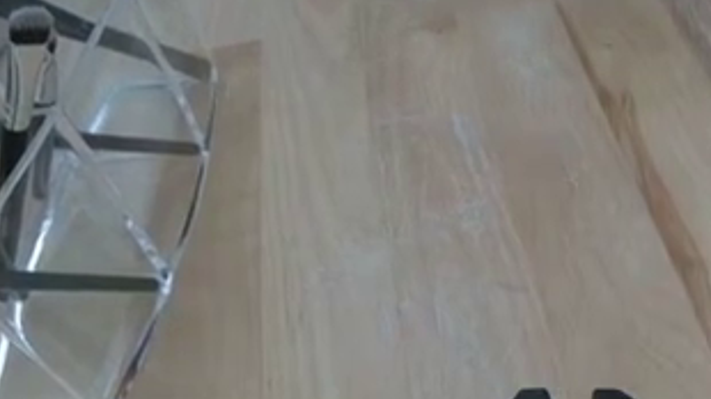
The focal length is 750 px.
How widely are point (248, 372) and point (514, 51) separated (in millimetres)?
185

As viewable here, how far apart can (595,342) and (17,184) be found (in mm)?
175

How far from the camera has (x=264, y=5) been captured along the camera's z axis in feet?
1.330

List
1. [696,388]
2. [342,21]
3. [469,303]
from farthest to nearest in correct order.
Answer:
[342,21], [469,303], [696,388]

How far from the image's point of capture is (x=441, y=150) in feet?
0.984

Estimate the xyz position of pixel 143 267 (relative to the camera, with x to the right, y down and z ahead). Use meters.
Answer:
(-0.076, 0.026, 0.290)

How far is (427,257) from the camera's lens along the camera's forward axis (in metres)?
0.263

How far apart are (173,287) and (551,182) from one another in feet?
0.470

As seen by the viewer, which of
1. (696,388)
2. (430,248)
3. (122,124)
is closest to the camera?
(696,388)

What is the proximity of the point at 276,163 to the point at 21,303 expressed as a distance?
106 mm

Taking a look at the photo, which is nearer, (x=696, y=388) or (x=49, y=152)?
(x=696, y=388)

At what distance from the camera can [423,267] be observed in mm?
260

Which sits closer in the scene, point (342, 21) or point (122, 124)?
point (122, 124)

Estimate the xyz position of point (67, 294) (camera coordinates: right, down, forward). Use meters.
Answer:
(-0.103, 0.036, 0.290)

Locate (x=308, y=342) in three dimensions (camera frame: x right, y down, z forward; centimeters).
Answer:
(-1.5, 4.8, 24.9)

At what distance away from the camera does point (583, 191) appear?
268mm

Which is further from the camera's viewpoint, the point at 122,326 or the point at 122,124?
the point at 122,124

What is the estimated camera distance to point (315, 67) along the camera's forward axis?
357mm

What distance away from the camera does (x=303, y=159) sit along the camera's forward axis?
0.315m

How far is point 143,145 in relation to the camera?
338 millimetres

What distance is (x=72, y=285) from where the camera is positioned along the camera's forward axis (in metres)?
0.264

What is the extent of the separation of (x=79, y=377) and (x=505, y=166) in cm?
16.7
